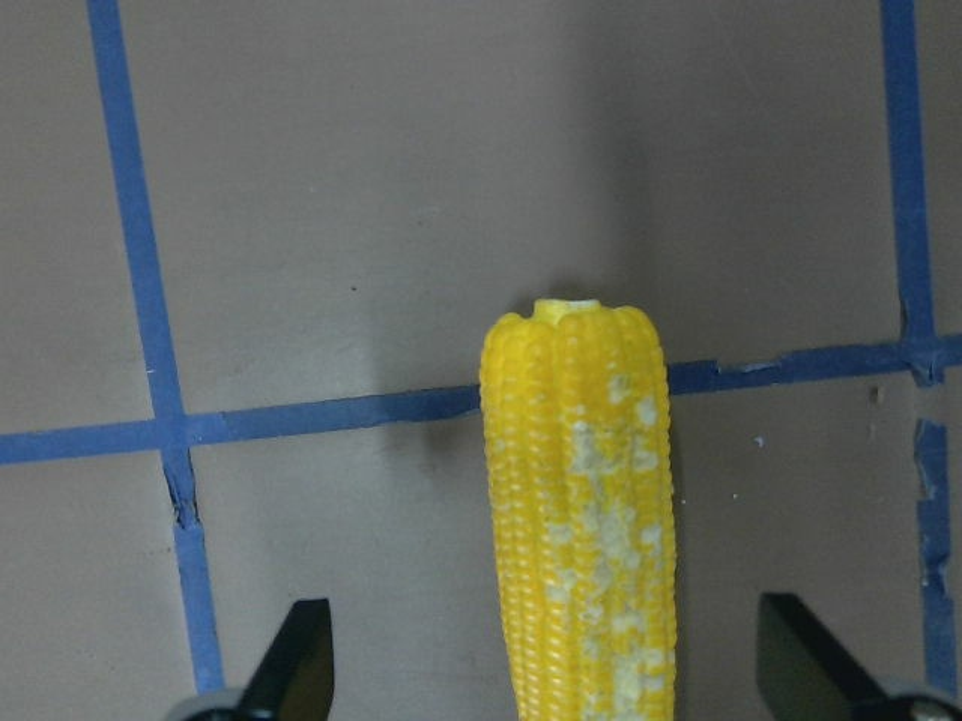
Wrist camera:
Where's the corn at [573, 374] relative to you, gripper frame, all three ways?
Right 0.4 in, up 2.1 in and forward 0.8 in
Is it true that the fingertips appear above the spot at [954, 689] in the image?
Yes
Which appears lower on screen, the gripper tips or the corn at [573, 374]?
The gripper tips
